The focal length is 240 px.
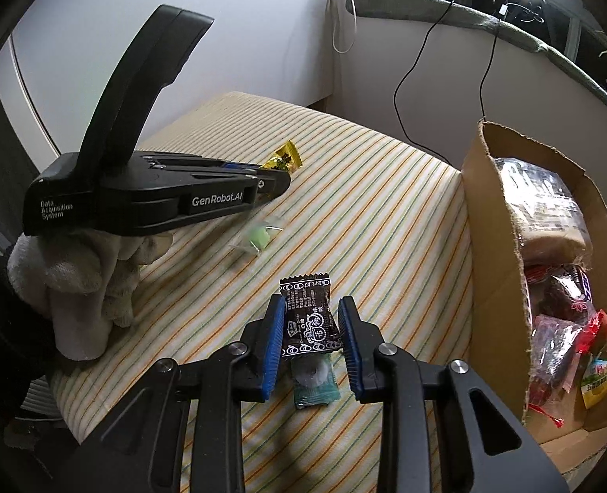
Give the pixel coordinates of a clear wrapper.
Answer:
[258,238]

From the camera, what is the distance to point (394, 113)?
1.562 ft

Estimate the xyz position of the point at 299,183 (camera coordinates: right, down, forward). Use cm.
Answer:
(-0.3, -5.3, 20.0)

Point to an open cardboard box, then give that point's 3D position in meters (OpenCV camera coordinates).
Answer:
[496,249], at (0.110, 0.002, 0.107)

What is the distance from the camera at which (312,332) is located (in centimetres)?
11.3

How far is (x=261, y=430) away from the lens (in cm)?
10.4

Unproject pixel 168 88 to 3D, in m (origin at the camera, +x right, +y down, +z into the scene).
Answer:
(-0.217, -0.249, 0.280)

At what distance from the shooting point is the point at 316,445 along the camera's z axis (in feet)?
0.320

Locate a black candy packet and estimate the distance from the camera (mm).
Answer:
[307,329], 115 mm

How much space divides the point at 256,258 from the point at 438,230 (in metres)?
0.137

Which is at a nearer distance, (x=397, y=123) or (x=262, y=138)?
(x=262, y=138)

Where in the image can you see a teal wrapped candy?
[313,381]

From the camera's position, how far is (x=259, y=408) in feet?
0.365

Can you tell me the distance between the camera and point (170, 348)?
13.0 centimetres

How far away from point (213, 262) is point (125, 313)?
7.5 centimetres

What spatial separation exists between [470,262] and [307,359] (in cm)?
13.3

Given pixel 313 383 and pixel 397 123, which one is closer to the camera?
pixel 313 383

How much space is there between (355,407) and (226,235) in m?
0.146

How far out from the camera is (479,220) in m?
0.141

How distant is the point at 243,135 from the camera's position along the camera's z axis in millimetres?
251

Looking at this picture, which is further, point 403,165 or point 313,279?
point 403,165
